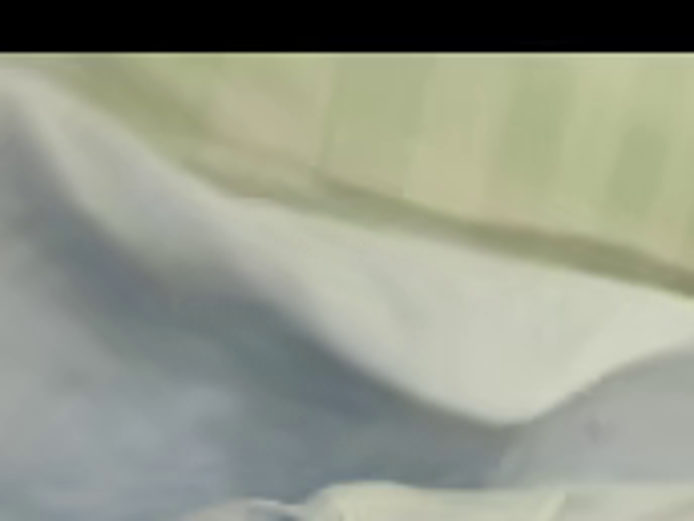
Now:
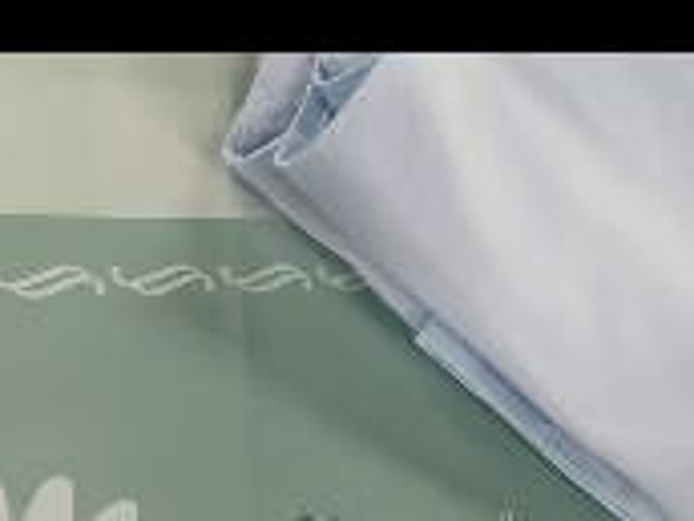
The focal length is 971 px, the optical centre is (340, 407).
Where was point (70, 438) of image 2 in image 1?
out of view
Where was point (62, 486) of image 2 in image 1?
out of view
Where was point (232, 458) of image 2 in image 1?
out of view
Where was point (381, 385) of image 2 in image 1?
out of view
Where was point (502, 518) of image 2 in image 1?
out of view
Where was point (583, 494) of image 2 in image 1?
out of view
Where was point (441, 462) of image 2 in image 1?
out of view
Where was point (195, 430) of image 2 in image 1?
out of view
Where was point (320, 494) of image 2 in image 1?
out of view
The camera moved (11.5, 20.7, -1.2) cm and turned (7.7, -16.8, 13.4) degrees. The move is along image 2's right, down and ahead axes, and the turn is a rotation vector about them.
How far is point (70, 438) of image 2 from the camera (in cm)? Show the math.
Same point in image 1: out of view, so can't triangulate
Depth by eye ≈ 27.8 cm
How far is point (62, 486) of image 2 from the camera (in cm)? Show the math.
Same point in image 1: out of view, so can't triangulate
Depth by eye ≈ 27.7 cm
